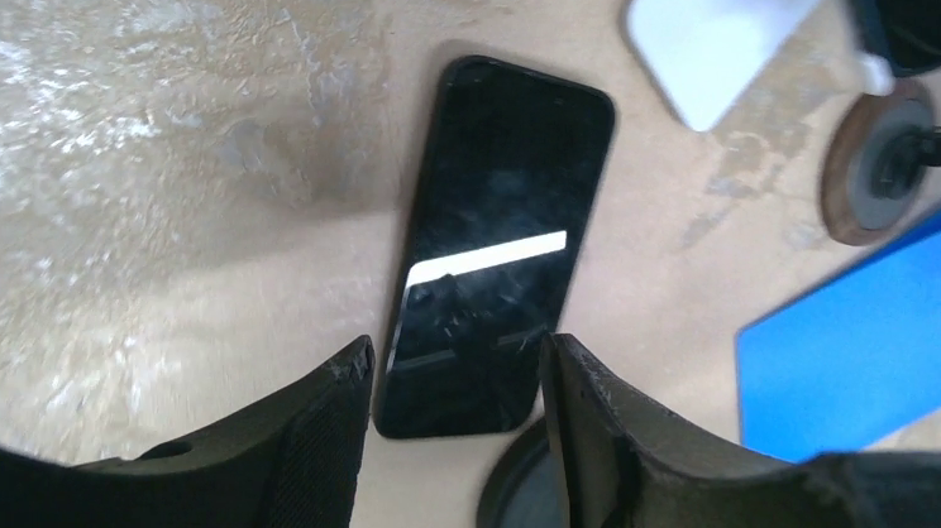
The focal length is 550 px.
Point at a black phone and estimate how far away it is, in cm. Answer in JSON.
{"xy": [521, 128], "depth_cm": 19.1}
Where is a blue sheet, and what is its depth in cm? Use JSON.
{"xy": [859, 356], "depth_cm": 34.8}
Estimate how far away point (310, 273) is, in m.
0.183
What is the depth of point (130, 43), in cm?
14.2
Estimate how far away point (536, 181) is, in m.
0.201
